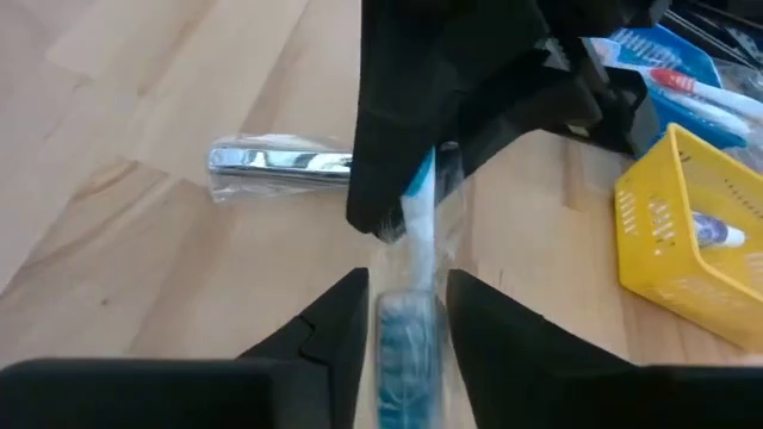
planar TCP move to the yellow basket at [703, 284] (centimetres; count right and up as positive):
17, -5
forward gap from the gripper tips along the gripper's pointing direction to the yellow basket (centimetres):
9
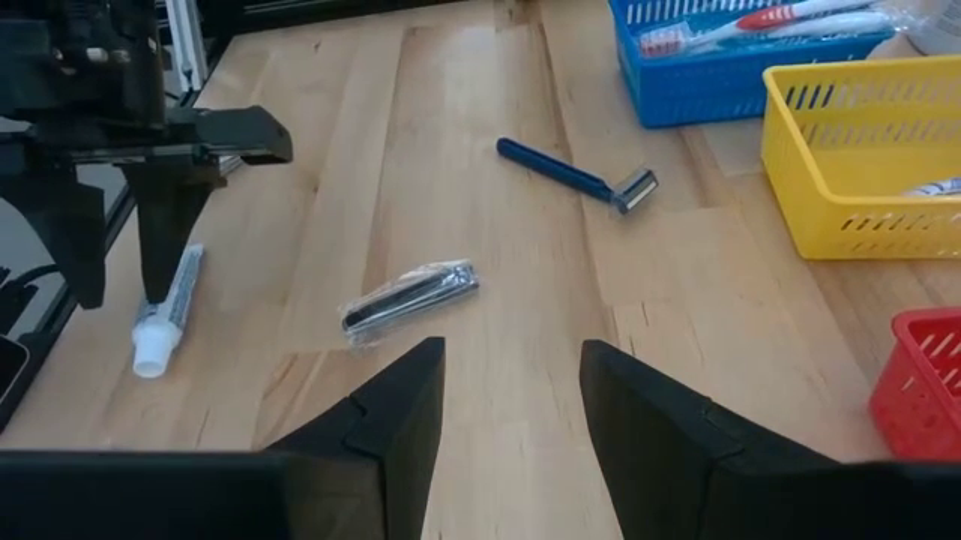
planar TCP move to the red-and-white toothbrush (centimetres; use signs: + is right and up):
12, 9
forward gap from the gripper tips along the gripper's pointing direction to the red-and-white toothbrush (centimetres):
28
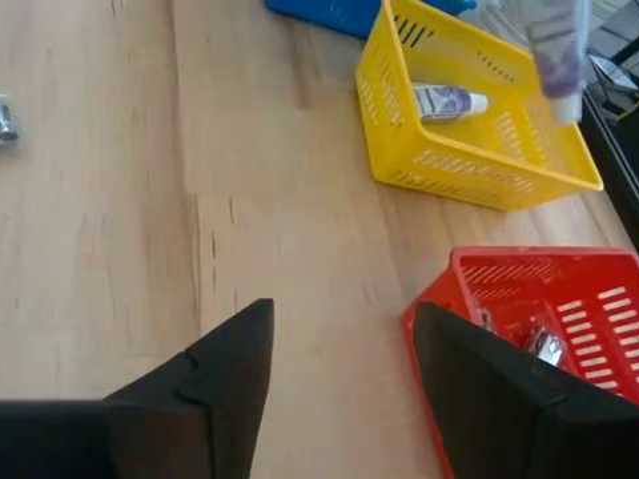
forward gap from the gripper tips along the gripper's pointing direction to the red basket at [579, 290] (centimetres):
14
